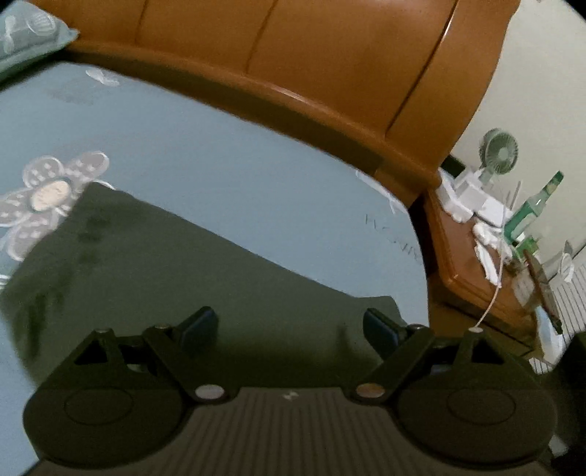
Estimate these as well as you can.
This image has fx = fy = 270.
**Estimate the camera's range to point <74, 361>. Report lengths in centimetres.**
6.4

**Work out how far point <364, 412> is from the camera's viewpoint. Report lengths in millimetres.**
54

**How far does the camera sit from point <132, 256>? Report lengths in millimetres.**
167

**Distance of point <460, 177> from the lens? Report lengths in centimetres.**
45.5

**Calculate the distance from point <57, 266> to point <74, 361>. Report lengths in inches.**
4.6

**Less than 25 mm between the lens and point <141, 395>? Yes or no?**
no

